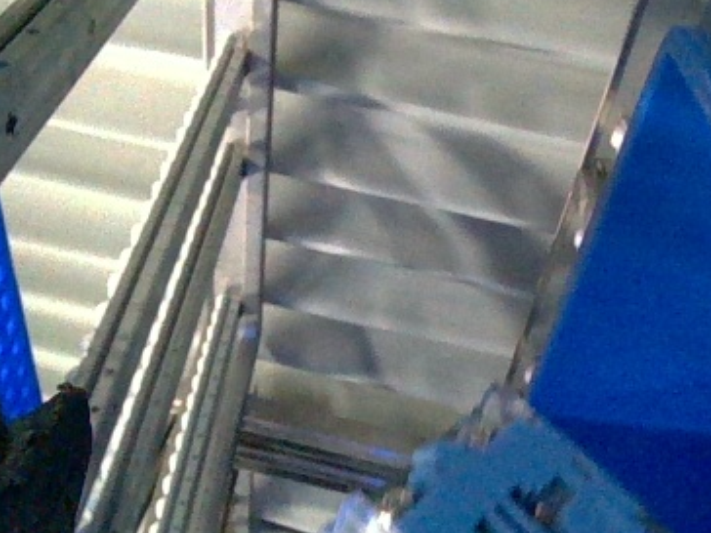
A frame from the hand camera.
What depth would a depth sensor at the camera report for point (495,18)? Measure in cm. Digits only.
=> 88
What's the depth of point (678,182) in this frame? Measure in cm. Digits only.
=> 45
What's the camera's distance to point (10,129)? Measure in cm. Digits only.
=> 33
Depth to point (231,364), please. Measure in cm. Digits only.
=> 105
Range to point (493,194)? Measure in cm. Digits only.
=> 100
What is the distance between the camera and point (334,166)? Measure in cm. Digits only.
=> 101
At what distance from the camera does point (506,139) appear? Measure in cm. Digits only.
=> 96
